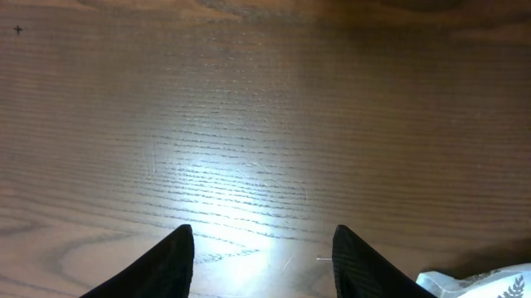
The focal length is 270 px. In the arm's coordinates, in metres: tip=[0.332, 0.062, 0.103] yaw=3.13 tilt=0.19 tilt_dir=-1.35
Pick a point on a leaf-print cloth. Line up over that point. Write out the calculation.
Leaf-print cloth: pixel (504, 282)
Spot straight below the gripper: (270, 156)
Error right in the picture: about 0.179 m
Error up in the picture: about -0.091 m
Picture right, in the arm's axes = (cos(yaw), sin(yaw)) = (cos(3.13), sin(3.13)) = (-1.000, 0.012)
Picture up, in the arm's axes = (-sin(yaw), cos(yaw)) = (-0.012, -1.000)
Move = error right * picture right + error up * picture up = 0.179 * (-1.000, 0.012) + (-0.091) * (-0.012, -1.000) = (-0.178, 0.093) m
New position = tip + move = (0.332, 0.062) + (-0.178, 0.093) = (0.154, 0.155) m
Length of the move = sqrt((-0.178)^2 + 0.093^2) = 0.201 m
Lined up before moving (within 0.02 m)? 0.201 >= 0.02, so no
